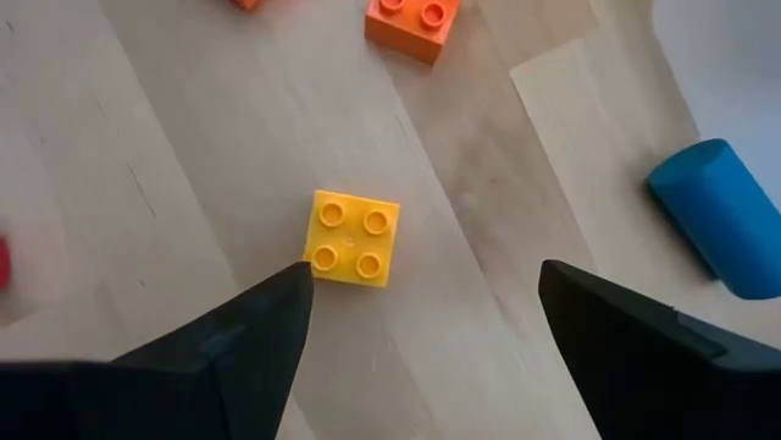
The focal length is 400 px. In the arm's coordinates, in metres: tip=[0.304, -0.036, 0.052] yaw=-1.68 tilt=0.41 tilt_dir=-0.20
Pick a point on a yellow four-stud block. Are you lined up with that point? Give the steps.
Yellow four-stud block: at (354, 238)
Going straight down, the gripper lands at: (410, 271)
Gap right in the image ≈ -0.023 m
Gap up in the image ≈ 0.014 m
Image right, in the arm's axes = (cos(yaw), sin(yaw)) = (cos(-1.68), sin(-1.68)) = (-0.109, -0.994)
Image up, in the arm's axes = (-sin(yaw), cos(yaw)) = (0.994, -0.109)
Move = gap right * image right + gap up * image up = -0.023 * (-0.109, -0.994) + 0.014 * (0.994, -0.109) = (0.016, 0.021) m
Goal = tip + move = (0.304, -0.036) + (0.016, 0.021) = (0.320, -0.015) m
Length of the move = sqrt(0.016^2 + 0.021^2) = 0.026 m
Lined up (within 0.02 m)? 0.026 >= 0.02, so no
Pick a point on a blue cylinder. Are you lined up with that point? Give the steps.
Blue cylinder: at (720, 214)
Going straight down, the gripper lands at: (410, 271)
Gap right in the image ≈ 0.120 m
Gap up in the image ≈ 0.023 m
Image right, in the arm's axes = (cos(yaw), sin(yaw)) = (cos(-1.68), sin(-1.68)) = (-0.109, -0.994)
Image up, in the arm's axes = (-sin(yaw), cos(yaw)) = (0.994, -0.109)
Move = gap right * image right + gap up * image up = 0.120 * (-0.109, -0.994) + 0.023 * (0.994, -0.109) = (0.010, -0.122) m
Goal = tip + move = (0.304, -0.036) + (0.010, -0.122) = (0.314, -0.158) m
Length of the move = sqrt(0.010^2 + (-0.122)^2) = 0.122 m
Lined up (within 0.02 m)? 0.122 >= 0.02, so no
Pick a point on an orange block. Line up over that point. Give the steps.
Orange block: at (415, 25)
Going straight down, the gripper lands at: (410, 271)
Gap right in the image ≈ 0.000 m
Gap up in the image ≈ 0.094 m
Image right, in the arm's axes = (cos(yaw), sin(yaw)) = (cos(-1.68), sin(-1.68)) = (-0.109, -0.994)
Image up, in the arm's axes = (-sin(yaw), cos(yaw)) = (0.994, -0.109)
Move = gap right * image right + gap up * image up = 0.000 * (-0.109, -0.994) + 0.094 * (0.994, -0.109) = (0.093, -0.010) m
Goal = tip + move = (0.304, -0.036) + (0.093, -0.010) = (0.397, -0.046) m
Length of the move = sqrt(0.093^2 + (-0.010)^2) = 0.094 m
Lined up before moving (within 0.02 m)? 0.094 >= 0.02, so no
